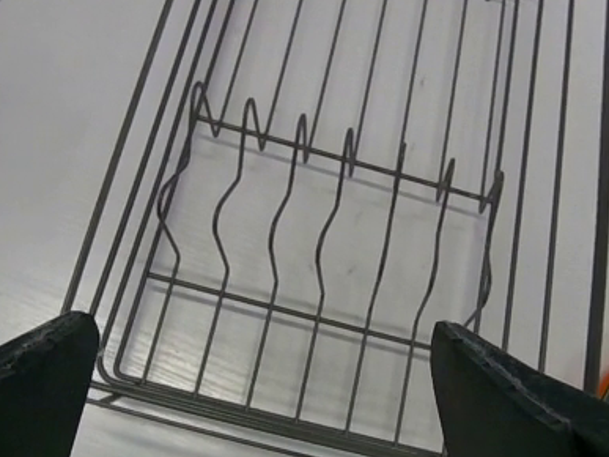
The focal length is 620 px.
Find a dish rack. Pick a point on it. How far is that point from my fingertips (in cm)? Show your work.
Where the fingertips would meet: at (259, 332), depth: about 14.9 cm
Dish rack: at (353, 139), depth: about 43.7 cm
Ahead = object depth - fingertip depth = 43.7 - 14.9 = 28.8 cm
Right of the fingertips: about 5.4 cm
Down from the fingertips: about -10.4 cm
Straight-line distance = sqrt(ahead^2 + right^2 + down^2) = sqrt(28.8^2 + 5.4^2 + (-10.4)^2) = 31.1 cm
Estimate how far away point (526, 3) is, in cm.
50.3
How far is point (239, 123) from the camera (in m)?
0.425
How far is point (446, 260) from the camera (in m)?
0.424
